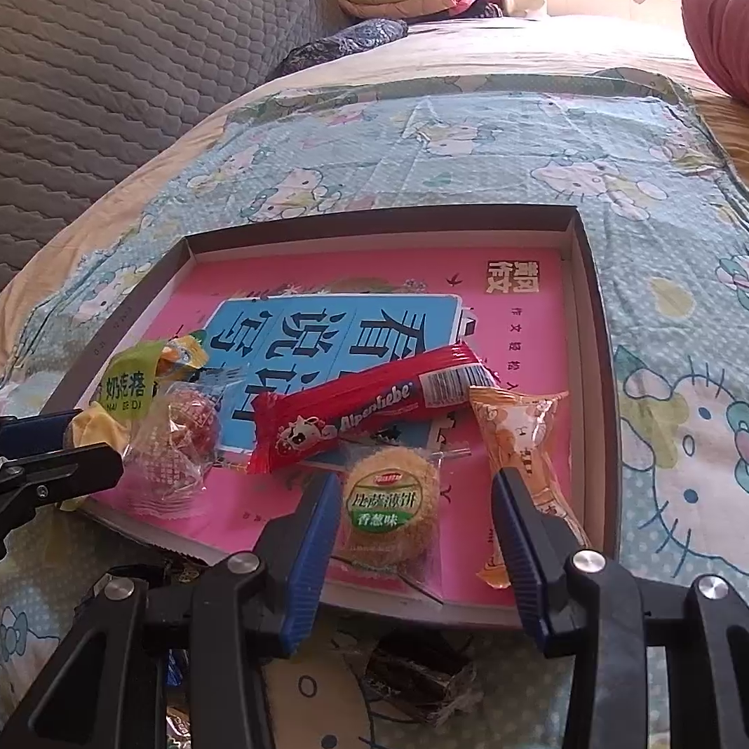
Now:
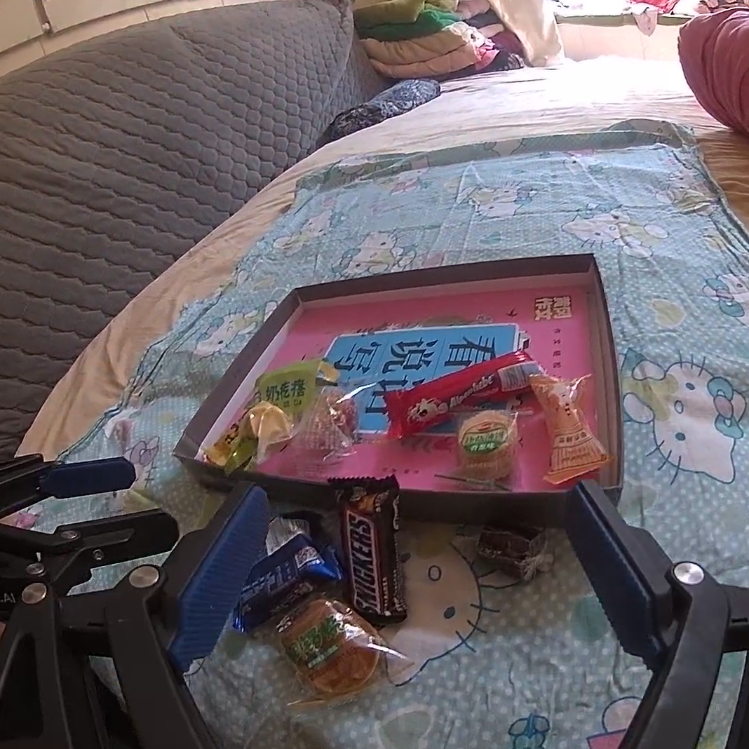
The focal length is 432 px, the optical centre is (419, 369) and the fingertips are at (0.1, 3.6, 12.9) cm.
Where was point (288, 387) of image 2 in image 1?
[127, 382]
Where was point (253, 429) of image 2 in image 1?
[75, 442]
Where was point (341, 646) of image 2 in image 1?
out of view
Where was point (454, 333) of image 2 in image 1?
[370, 304]
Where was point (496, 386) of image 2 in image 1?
[415, 401]
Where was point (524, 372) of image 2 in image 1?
[462, 381]
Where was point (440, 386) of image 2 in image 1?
[330, 395]
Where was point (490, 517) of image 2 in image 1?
[388, 630]
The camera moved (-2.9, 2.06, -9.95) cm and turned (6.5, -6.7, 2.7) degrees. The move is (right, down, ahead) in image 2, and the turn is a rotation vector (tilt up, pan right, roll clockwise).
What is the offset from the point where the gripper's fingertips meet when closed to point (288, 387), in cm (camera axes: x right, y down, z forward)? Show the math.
Same point in image 1: (127, 382)
Lens distortion: too large to triangulate
Depth by eye ≈ 28.6 cm
Right of the camera ≈ -8.9 cm
Down from the camera ≈ 1.2 cm
Offset = (right, down, depth) - fingertips = (-8.9, 1.2, 28.6) - (0.1, 3.6, 12.9) = (-9.0, -2.4, 15.7) cm
Between the fingers? no
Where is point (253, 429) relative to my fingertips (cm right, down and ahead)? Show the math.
Same point in image 1: (75, 442)
Lens distortion: too large to triangulate
Depth by eye ≈ 25.5 cm
Right of the camera ≈ -10.4 cm
Down from the camera ≈ 3.7 cm
Offset = (right, down, depth) - fingertips = (-10.4, 3.7, 25.5) - (0.1, 3.6, 12.9) = (-10.5, 0.1, 12.6) cm
Between the fingers? no
